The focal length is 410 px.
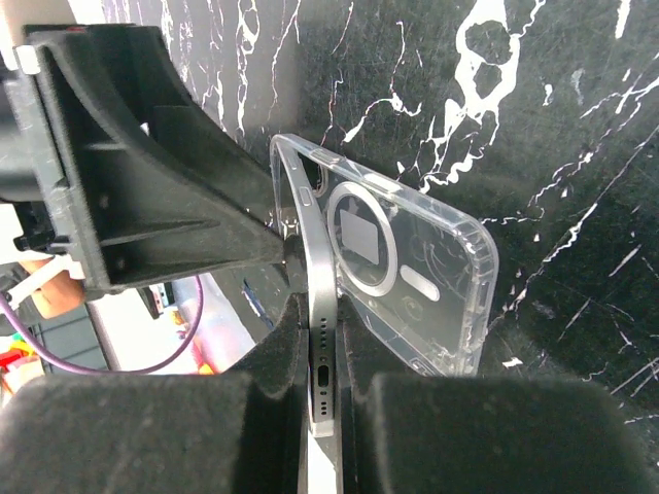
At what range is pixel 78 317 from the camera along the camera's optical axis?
2.48 metres

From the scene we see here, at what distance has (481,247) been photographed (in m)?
0.14

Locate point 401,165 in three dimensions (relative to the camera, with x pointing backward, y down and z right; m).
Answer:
(-0.167, -0.036, 0.029)

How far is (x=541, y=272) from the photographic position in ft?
0.43

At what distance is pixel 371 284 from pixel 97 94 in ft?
0.48

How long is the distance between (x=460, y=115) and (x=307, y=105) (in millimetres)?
96

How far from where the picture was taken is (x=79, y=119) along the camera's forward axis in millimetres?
148

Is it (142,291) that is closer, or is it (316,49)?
(316,49)

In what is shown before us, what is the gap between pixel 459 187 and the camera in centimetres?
14.7

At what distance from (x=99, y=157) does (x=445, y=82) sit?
0.13 m

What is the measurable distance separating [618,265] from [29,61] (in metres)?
0.20

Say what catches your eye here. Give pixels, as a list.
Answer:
- clear phone case (412, 278)

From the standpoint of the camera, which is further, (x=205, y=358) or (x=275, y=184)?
(x=205, y=358)

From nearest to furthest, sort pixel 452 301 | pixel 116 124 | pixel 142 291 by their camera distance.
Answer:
pixel 116 124 < pixel 452 301 < pixel 142 291

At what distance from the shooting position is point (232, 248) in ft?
0.62

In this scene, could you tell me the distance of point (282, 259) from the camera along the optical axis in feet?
0.65

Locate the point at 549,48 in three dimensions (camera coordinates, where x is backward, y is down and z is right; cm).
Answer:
(-10.8, -5.5, 5.9)

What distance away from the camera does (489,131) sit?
130 mm
